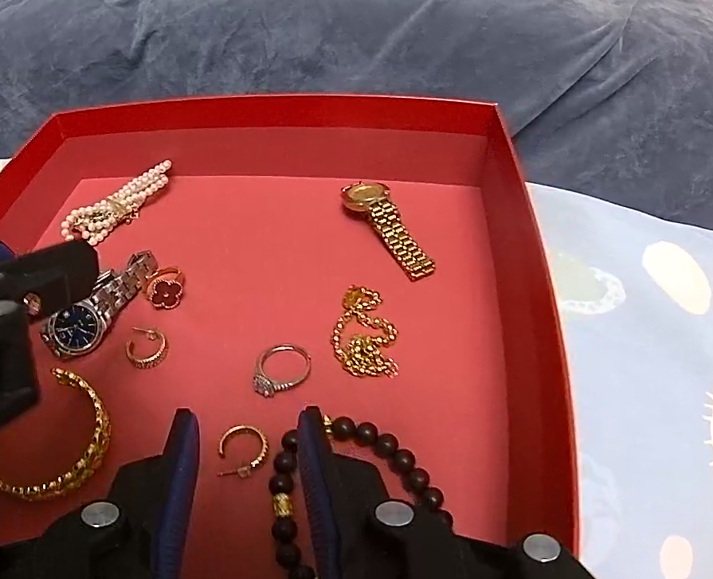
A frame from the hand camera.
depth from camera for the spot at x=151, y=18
~589 millimetres
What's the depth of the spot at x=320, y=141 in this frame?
~237 millimetres
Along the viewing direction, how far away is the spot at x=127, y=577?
~61 millimetres
